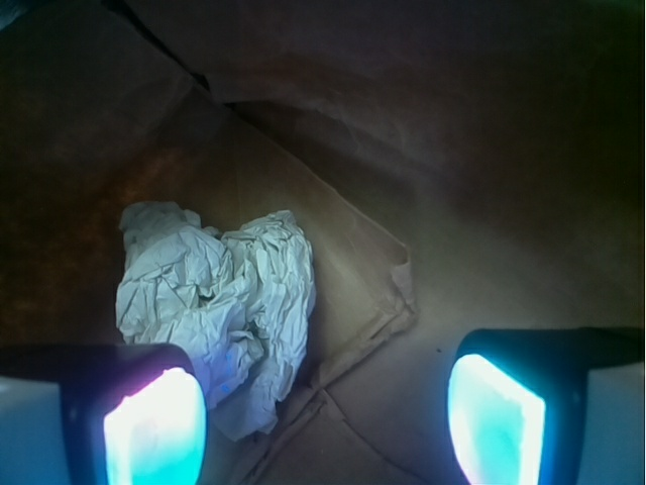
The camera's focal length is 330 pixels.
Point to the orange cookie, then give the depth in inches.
I don't see an orange cookie.
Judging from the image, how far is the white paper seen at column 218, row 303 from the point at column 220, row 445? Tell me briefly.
That's roughly 2.3 in.
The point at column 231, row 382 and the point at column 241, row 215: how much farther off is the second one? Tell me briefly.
Roughly 1.3 in farther from the camera.
